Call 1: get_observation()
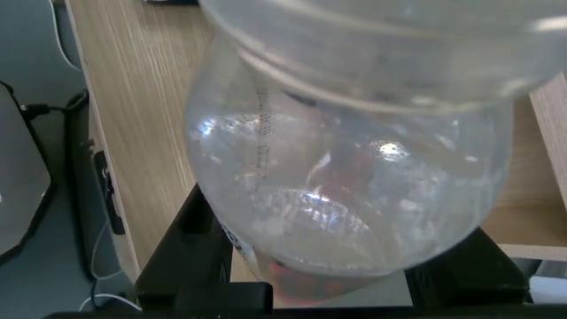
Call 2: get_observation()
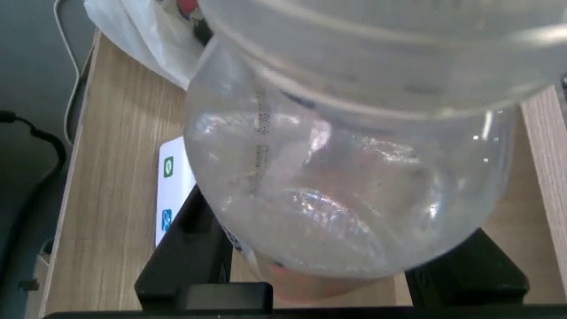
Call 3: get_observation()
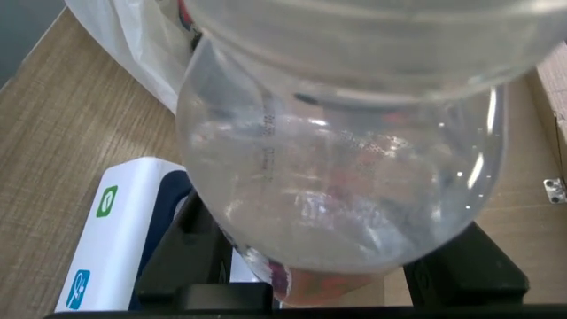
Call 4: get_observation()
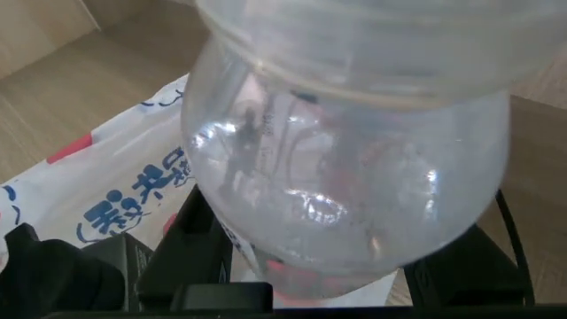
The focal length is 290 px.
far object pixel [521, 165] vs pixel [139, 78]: pixel [139, 78]
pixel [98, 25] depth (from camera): 515 millimetres
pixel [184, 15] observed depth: 568 millimetres
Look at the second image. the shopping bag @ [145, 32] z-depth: 233 millimetres
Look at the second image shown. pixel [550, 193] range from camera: 246 millimetres
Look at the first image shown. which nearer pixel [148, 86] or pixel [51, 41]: pixel [148, 86]
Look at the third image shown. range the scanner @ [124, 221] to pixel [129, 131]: 81 millimetres
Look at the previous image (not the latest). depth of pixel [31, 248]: 146 millimetres
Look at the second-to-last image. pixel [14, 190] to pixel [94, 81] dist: 80 millimetres
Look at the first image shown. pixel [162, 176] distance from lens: 288 millimetres
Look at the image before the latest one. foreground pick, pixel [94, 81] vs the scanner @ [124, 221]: the scanner @ [124, 221]
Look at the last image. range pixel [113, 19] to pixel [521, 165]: 649 millimetres
